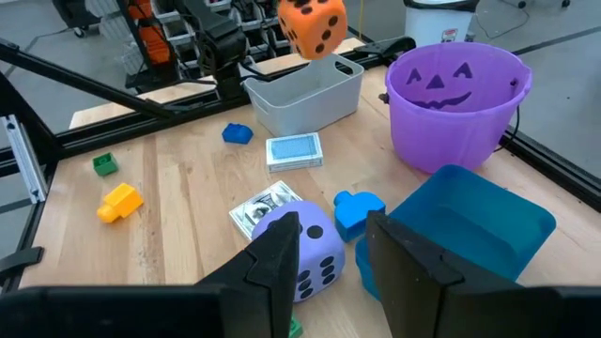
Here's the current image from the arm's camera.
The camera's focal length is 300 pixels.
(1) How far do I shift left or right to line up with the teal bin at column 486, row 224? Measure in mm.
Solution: right 220 mm
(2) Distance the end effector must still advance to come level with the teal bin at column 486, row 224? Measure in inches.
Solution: 9.2 in
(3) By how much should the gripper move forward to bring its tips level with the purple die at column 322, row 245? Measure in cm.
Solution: 16.1 cm
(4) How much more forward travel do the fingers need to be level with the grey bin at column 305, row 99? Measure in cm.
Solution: 41.2 cm
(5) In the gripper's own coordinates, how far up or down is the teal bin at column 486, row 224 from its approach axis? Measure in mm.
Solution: down 140 mm
